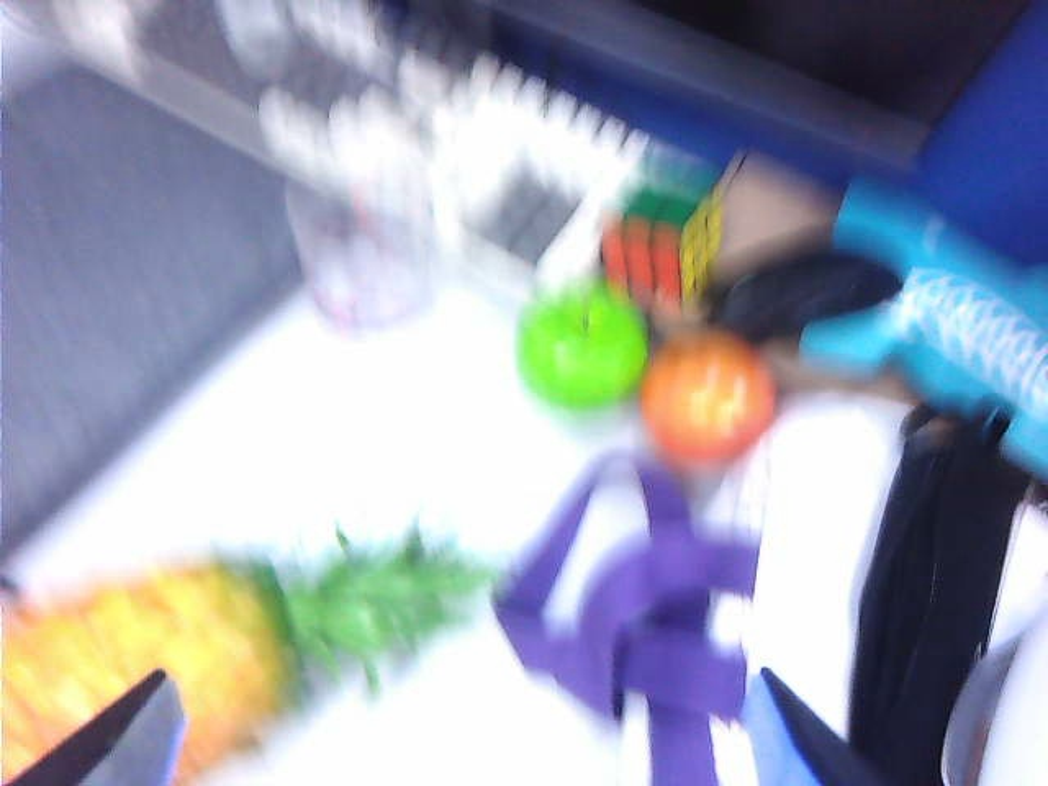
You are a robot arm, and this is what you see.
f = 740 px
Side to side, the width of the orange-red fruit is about 7.8 cm.
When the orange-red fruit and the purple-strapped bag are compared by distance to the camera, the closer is the purple-strapped bag.
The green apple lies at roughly 41.5 cm from the camera.
